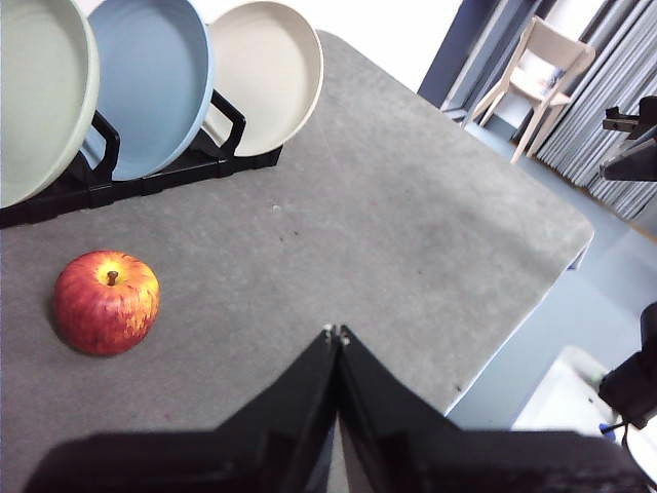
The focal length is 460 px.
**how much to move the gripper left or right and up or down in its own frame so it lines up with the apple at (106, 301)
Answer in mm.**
left: 165, down: 82

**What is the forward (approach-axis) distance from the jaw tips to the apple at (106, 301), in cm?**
18.7

